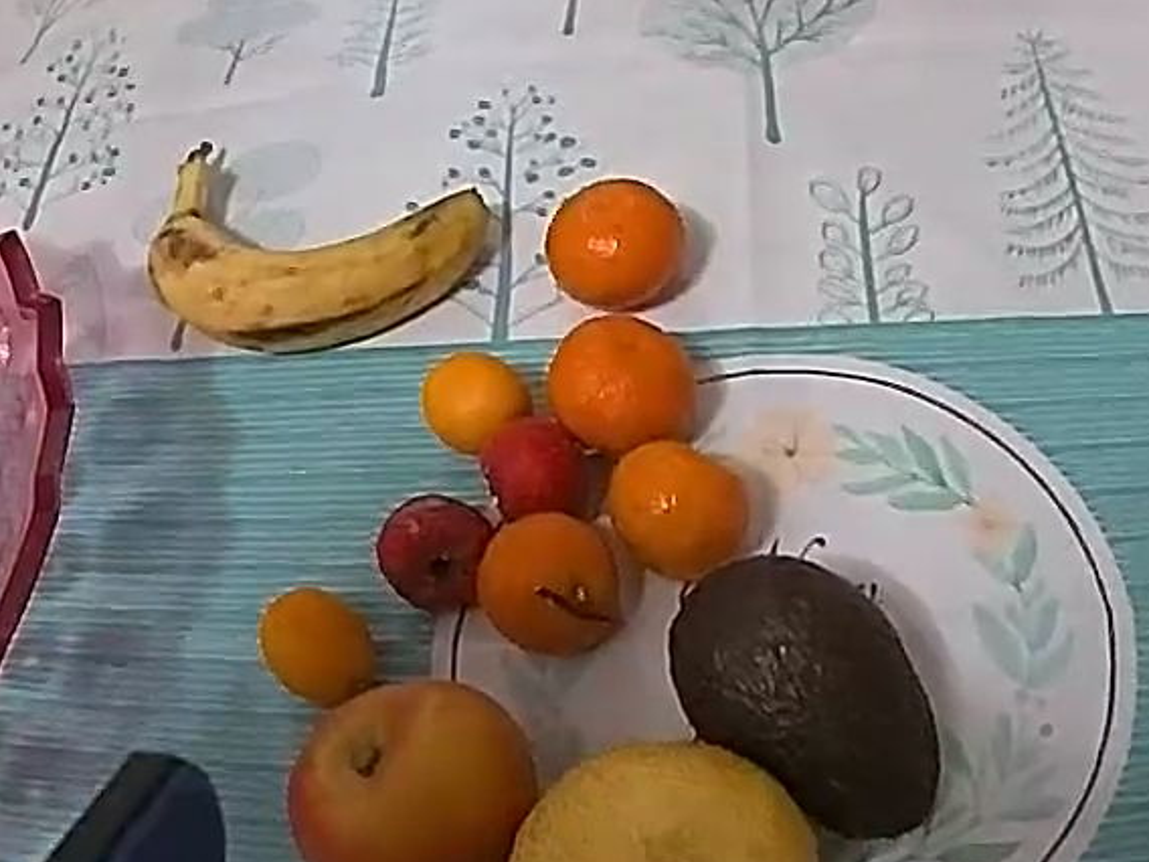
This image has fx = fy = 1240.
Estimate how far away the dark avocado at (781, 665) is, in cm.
32.1
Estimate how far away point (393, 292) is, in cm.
41.2
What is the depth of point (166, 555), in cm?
38.2
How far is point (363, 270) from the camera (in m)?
0.408
